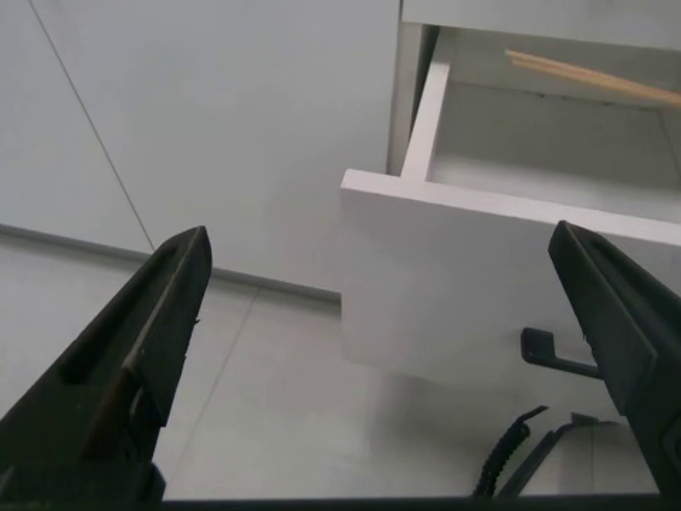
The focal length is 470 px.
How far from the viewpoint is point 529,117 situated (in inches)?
22.76

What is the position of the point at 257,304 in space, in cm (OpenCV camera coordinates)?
(-14.0, 8.2, 76.5)

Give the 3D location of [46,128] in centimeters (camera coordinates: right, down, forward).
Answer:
(-36.2, -15.6, 56.3)

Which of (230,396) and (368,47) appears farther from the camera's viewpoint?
(230,396)

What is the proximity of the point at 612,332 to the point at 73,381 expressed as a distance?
10.7 cm

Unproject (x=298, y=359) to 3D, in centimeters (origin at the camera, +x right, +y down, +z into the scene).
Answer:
(-6.6, 16.1, 70.3)

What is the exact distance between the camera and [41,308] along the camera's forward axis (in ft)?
2.514

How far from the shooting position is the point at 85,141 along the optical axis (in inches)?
22.22

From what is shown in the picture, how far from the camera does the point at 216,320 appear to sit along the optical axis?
2.455 feet

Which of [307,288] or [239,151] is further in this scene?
[307,288]

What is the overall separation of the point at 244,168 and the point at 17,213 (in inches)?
17.84

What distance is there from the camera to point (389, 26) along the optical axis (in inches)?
14.66

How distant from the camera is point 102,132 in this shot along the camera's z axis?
1.788 ft

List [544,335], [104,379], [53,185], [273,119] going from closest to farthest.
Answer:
[104,379] → [544,335] → [273,119] → [53,185]

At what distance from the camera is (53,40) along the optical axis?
1.526ft

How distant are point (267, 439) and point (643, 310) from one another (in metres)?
0.612

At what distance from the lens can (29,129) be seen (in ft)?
1.883

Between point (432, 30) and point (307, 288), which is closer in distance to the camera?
point (432, 30)

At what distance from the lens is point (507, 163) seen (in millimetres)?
518

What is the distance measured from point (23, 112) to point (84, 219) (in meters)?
0.182

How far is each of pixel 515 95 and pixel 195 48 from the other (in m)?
0.411

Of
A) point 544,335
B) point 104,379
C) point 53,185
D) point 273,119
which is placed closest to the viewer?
point 104,379

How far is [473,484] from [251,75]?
1.831 feet
